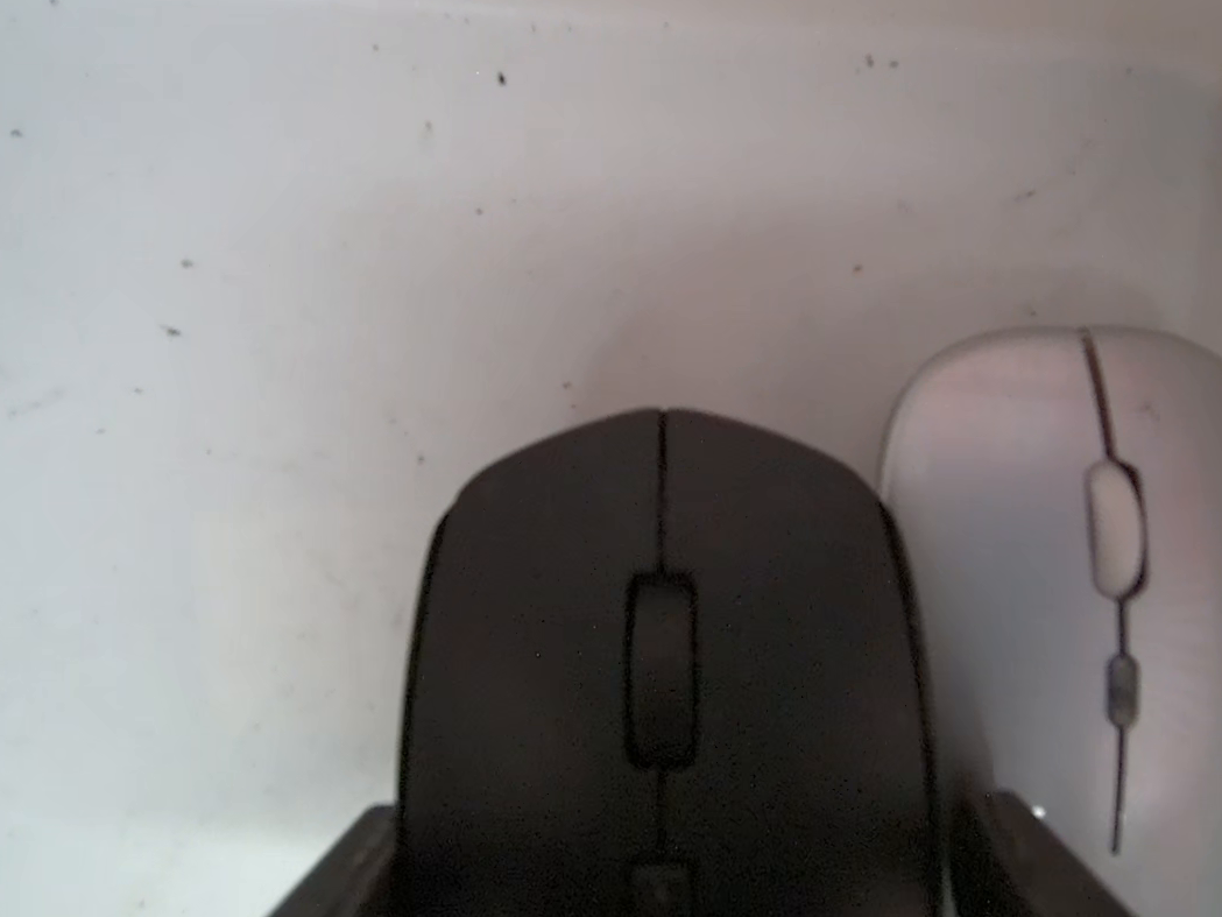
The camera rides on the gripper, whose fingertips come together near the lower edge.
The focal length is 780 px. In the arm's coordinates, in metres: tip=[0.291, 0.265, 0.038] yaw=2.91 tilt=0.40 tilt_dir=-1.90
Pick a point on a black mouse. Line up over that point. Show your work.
Black mouse: pixel (665, 697)
Where the gripper would land: (682, 866)
Offset right in the picture ≈ -0.003 m
Offset up in the picture ≈ 0.026 m
Picture right, in the arm's axes = (cos(yaw), sin(yaw)) = (cos(2.91), sin(2.91)) = (-0.973, 0.230)
Picture up, in the arm's axes = (-sin(yaw), cos(yaw)) = (-0.230, -0.973)
Move = offset right × picture right + offset up × picture up = -0.003 × (-0.973, 0.230) + 0.026 × (-0.230, -0.973) = (-0.003, -0.026) m
Goal = tip + move = (0.291, 0.265) + (-0.003, -0.026) = (0.288, 0.239) m
Distance to move = √((-0.003)² + (-0.026)²) = 0.026 m
Lined up before the move (within 0.02 m)? 0.026 ≥ 0.02, so no
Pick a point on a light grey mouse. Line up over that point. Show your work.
Light grey mouse: pixel (1096, 600)
Where the gripper would land: (682, 866)
Offset right in the picture ≈ 0.051 m
Offset up in the picture ≈ 0.031 m
Picture right, in the arm's axes = (cos(yaw), sin(yaw)) = (cos(2.91), sin(2.91)) = (-0.973, 0.230)
Picture up, in the arm's axes = (-sin(yaw), cos(yaw)) = (-0.230, -0.973)
Move = offset right × picture right + offset up × picture up = 0.051 × (-0.973, 0.230) + 0.031 × (-0.230, -0.973) = (-0.057, -0.018) m
Goal = tip + move = (0.291, 0.265) + (-0.057, -0.018) = (0.234, 0.247) m
Distance to move = √((-0.057)² + (-0.018)²) = 0.060 m
Lined up before the move (within 0.02 m)? 0.060 ≥ 0.02, so no
